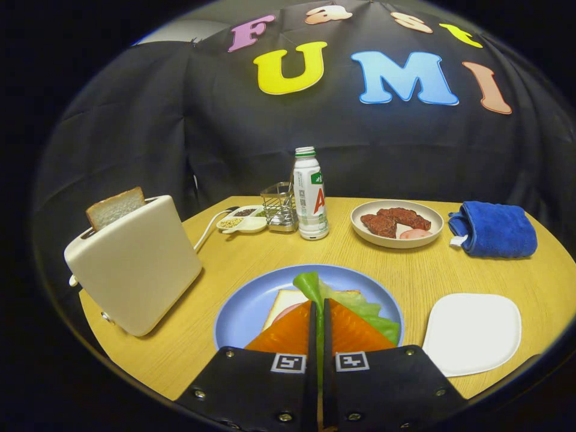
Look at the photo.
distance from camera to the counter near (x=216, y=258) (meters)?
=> 0.412 meters
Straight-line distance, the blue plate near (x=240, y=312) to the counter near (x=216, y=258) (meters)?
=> 0.205 meters
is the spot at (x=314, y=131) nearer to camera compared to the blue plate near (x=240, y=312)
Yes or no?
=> No
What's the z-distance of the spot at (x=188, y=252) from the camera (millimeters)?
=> 321 millimeters
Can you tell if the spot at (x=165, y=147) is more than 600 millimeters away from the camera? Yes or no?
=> Yes
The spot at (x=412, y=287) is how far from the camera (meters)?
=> 0.221 meters
